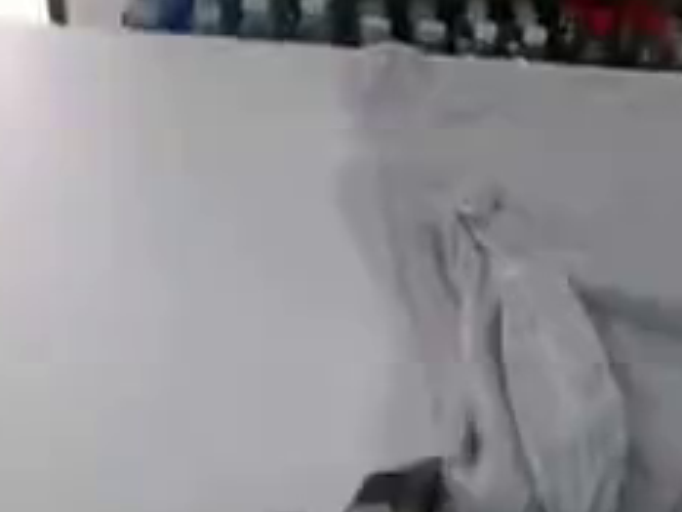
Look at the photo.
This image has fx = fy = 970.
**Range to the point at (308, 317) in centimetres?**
About 29.9 cm

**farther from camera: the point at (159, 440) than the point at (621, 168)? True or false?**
False

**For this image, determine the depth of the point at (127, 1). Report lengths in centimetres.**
About 135.8 cm

